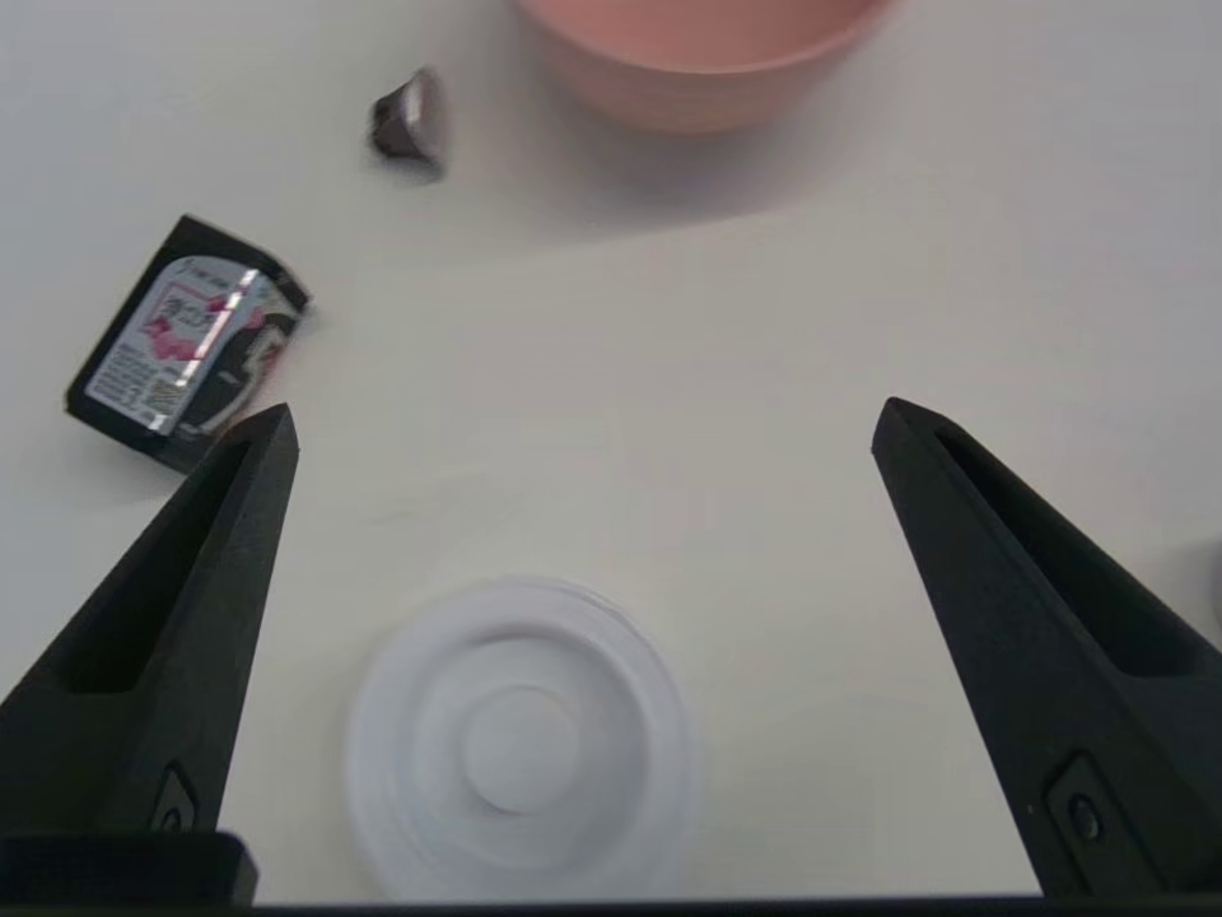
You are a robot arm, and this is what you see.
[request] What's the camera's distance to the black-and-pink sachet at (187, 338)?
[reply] 10.8 inches
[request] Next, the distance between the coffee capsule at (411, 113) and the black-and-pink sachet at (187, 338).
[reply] 4.7 inches
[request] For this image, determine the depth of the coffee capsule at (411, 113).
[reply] 12.2 inches
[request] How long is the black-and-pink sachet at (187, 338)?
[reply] 3.1 inches
